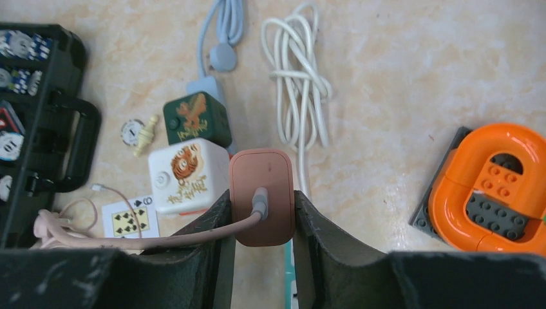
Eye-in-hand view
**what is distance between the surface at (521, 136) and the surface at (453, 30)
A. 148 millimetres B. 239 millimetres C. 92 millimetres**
A.

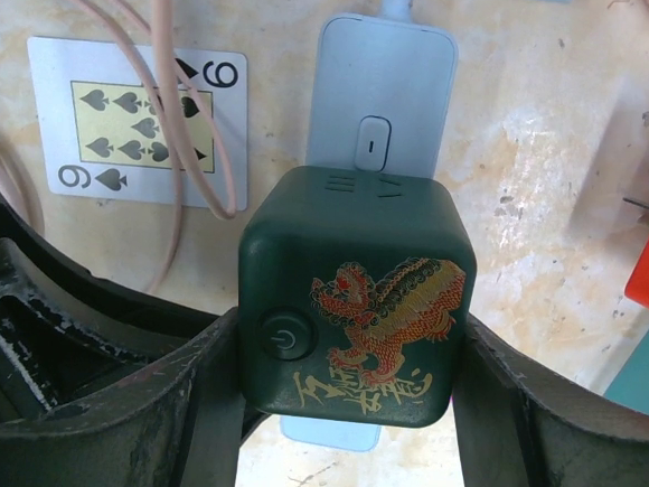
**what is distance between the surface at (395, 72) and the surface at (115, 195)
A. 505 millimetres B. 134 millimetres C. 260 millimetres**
B.

